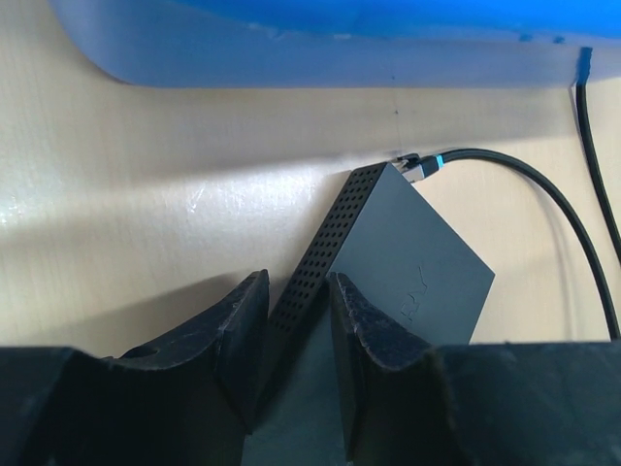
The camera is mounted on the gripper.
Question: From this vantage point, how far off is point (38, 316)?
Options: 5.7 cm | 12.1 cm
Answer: 12.1 cm

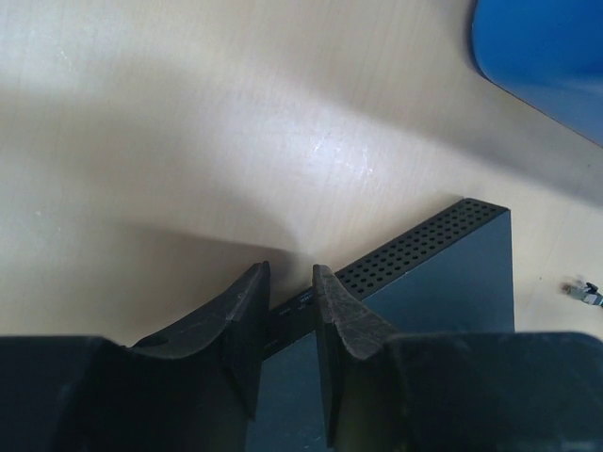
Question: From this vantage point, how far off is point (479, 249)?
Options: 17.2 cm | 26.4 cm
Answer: 17.2 cm

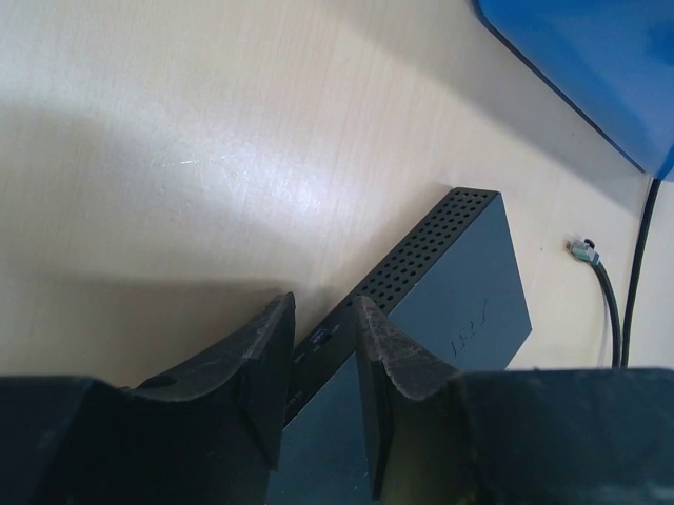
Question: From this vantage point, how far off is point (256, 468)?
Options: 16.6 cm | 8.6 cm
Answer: 8.6 cm

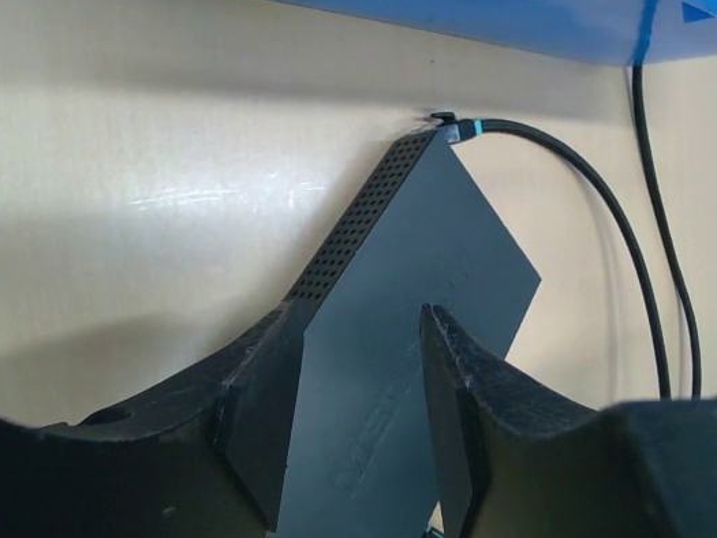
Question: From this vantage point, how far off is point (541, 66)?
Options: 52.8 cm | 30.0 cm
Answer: 30.0 cm

